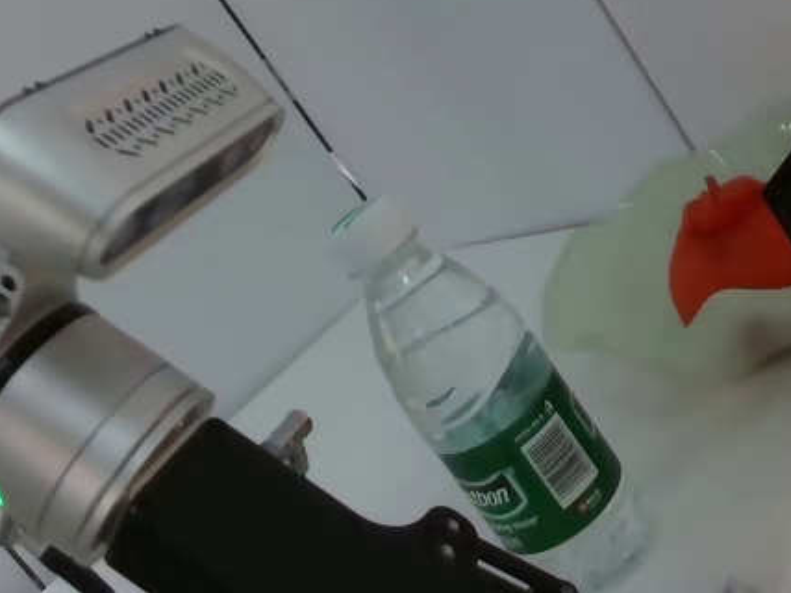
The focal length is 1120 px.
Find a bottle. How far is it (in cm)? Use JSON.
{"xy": [477, 382], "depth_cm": 43.0}
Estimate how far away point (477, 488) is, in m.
0.442
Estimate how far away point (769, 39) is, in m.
0.626
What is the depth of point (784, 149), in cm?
63.7
